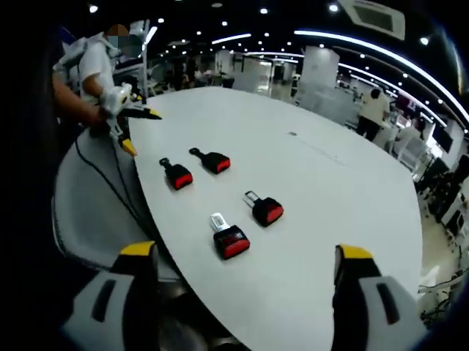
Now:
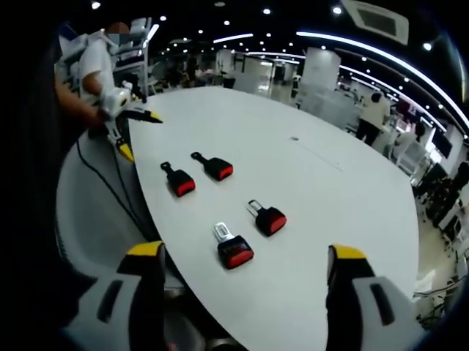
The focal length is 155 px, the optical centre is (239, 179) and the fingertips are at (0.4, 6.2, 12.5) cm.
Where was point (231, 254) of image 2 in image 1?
[227, 244]
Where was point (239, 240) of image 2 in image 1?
[235, 230]
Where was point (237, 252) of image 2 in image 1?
[232, 242]
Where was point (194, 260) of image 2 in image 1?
[190, 251]
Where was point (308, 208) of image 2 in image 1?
[305, 200]
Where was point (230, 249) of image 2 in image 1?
[226, 239]
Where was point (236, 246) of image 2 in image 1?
[231, 235]
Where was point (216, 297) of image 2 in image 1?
[213, 289]
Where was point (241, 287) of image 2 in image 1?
[238, 277]
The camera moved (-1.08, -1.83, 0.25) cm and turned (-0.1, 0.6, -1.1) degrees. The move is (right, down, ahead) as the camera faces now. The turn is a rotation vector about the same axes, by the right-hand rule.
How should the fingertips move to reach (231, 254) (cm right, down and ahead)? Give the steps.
Match in image 1: (227, 244)
Lens distortion: too large to triangulate
Estimated depth ≈ 22.4 cm
Right of the camera ≈ -1.2 cm
Down from the camera ≈ 11.9 cm
From the fingertips = (right, down, depth) − fingertips = (-1.2, 11.9, 22.4) − (0.4, 6.2, 12.5) = (-1.6, 5.7, 9.9) cm
Between the fingers? no
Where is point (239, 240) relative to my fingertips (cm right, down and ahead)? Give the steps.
Match in image 1: (235, 230)
Lens distortion: too large to triangulate
Estimated depth ≈ 24.7 cm
Right of the camera ≈ 0.1 cm
Down from the camera ≈ 10.4 cm
From the fingertips = (right, down, depth) − fingertips = (0.1, 10.4, 24.7) − (0.4, 6.2, 12.5) = (-0.3, 4.2, 12.2) cm
Between the fingers? no
